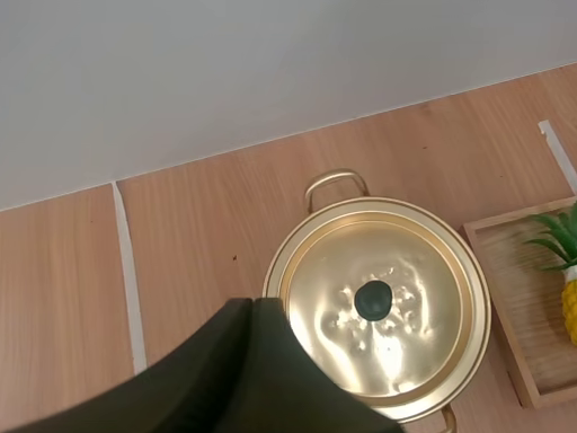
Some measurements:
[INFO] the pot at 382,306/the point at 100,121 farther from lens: the point at 100,121
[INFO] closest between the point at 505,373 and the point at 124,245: the point at 505,373
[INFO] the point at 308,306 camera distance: 13 inches
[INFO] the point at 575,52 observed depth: 18 inches
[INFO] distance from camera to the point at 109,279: 17 inches
